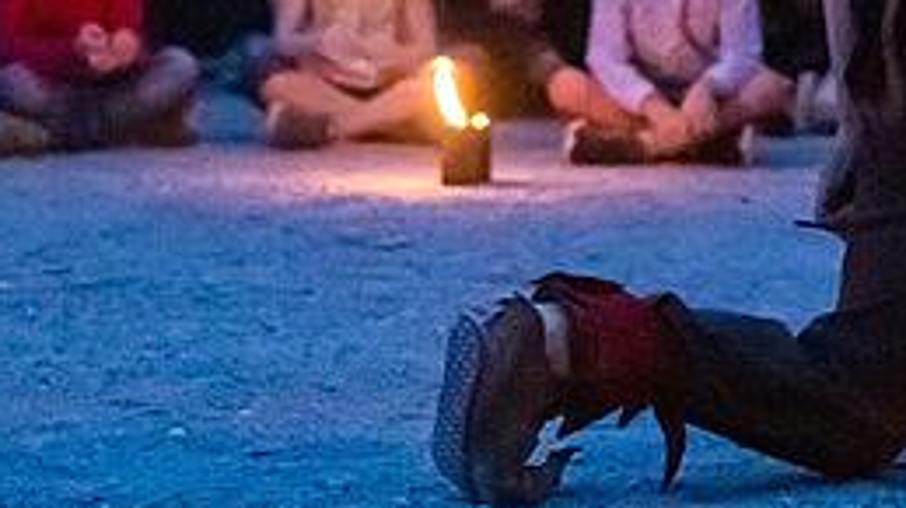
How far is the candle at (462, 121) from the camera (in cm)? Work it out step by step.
Endpoints: (450, 55), (459, 187)
Actual span ≈ 26.2 cm
Apparent span = √((459 - 450)² + (187 - 55)²) = 132 px
Focal length ≈ 4950 px
Distance = focal length × actual span / apparent span = 4950 × 26.2 / 132 = 982.5 cm
